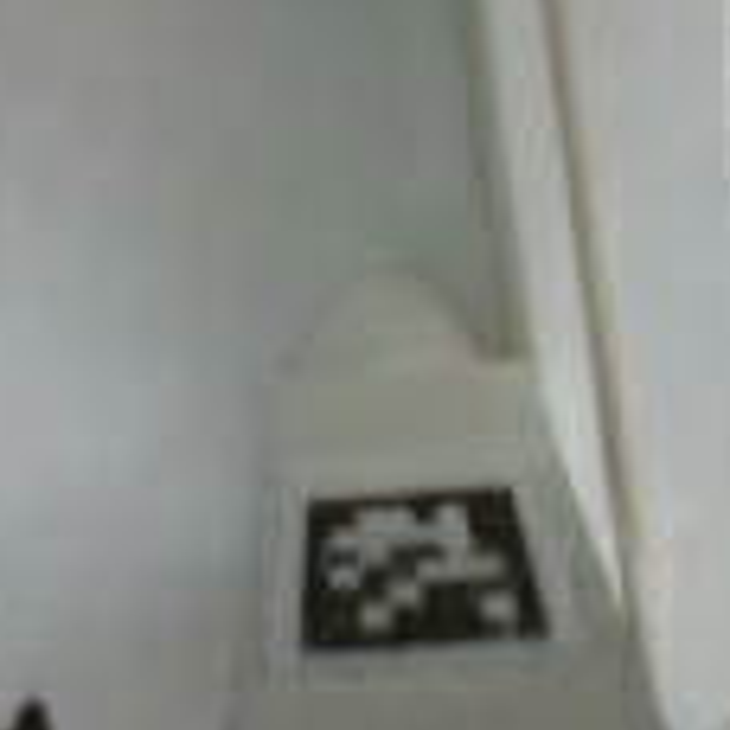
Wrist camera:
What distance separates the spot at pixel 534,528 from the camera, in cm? 9.5 cm
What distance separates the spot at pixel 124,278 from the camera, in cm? 14.3 cm
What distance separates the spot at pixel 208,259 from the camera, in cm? 14.3 cm
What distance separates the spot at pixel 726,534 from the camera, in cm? 12.6 cm
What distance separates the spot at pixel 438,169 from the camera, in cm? 14.2 cm
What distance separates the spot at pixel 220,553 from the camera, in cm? 15.0 cm
